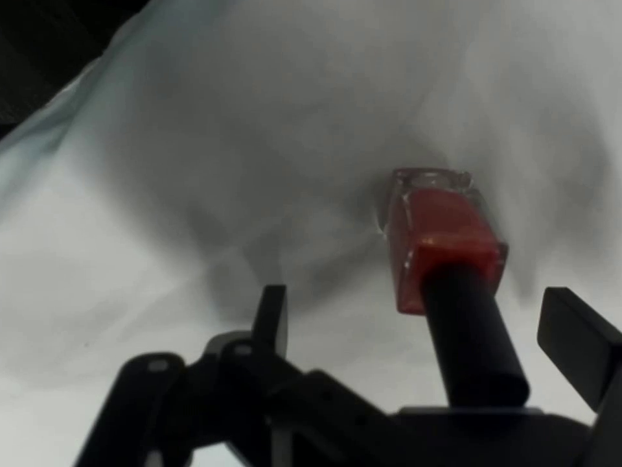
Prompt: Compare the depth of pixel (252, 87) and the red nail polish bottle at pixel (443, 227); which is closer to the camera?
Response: The red nail polish bottle at pixel (443, 227)

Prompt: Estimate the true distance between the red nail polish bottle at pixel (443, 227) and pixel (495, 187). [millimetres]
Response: About 50mm

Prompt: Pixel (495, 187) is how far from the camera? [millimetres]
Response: About 165mm

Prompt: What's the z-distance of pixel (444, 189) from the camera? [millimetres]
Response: About 148mm

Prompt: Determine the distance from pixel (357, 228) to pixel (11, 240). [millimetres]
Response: About 127mm

